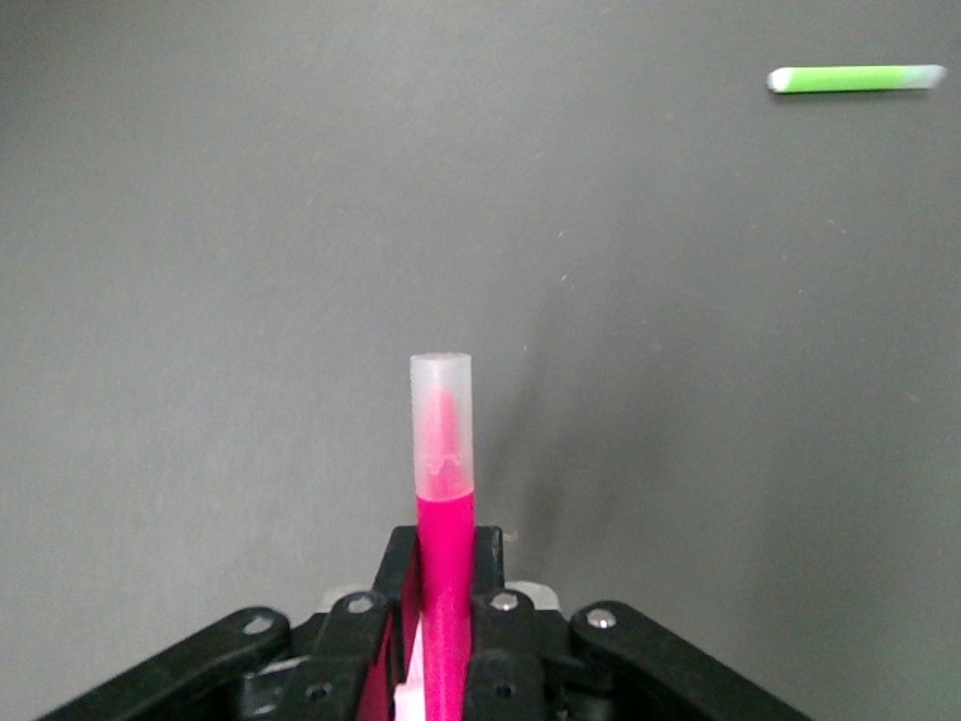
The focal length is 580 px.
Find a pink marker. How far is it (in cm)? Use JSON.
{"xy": [439, 376], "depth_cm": 14.7}
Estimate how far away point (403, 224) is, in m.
0.34
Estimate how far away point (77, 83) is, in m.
0.33
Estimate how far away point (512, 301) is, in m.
0.35
